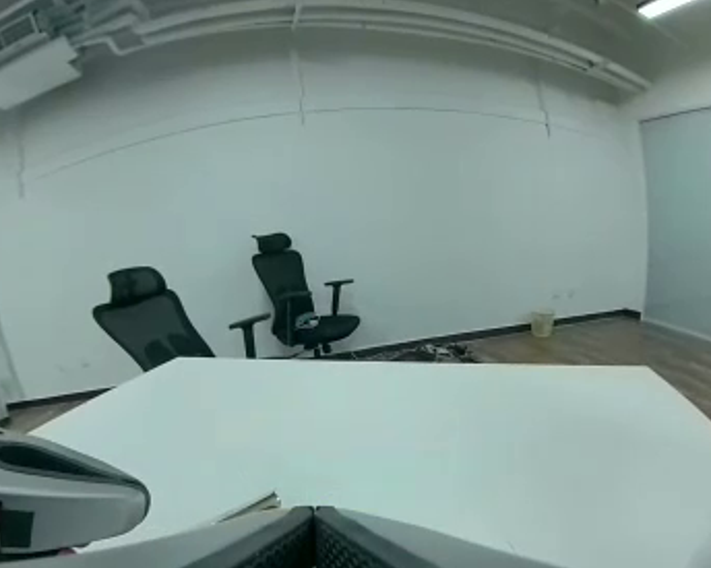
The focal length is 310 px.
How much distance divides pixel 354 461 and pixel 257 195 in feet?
7.885

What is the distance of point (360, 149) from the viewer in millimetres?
2530

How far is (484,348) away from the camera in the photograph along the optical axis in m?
2.680

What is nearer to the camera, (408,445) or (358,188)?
(408,445)

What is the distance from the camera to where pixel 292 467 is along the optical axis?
10.49 inches

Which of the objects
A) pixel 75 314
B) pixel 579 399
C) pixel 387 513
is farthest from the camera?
pixel 75 314

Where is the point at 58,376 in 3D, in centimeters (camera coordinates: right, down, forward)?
(-275.5, 73.3, 206.4)

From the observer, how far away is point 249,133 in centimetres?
232.2

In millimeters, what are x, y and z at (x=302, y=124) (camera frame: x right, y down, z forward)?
(-389, -1275, 2411)

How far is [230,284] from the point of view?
2.387 metres

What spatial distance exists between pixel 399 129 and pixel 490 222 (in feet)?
3.732

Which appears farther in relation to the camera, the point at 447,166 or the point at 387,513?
the point at 447,166

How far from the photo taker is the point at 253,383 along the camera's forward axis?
477 mm

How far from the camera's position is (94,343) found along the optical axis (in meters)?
2.142

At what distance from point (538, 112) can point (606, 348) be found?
2.334 m

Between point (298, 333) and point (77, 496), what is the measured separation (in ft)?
6.719

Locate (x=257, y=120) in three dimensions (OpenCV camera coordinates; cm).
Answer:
(-73.1, -130.8, 232.7)

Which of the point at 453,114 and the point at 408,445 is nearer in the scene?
the point at 408,445

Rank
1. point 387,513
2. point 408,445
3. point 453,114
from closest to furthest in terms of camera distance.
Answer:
point 387,513 → point 408,445 → point 453,114

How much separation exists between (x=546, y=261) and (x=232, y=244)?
2.966 m

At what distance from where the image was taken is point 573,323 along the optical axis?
318.3 cm

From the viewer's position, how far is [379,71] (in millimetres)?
2513

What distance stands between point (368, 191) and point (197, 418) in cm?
242.2
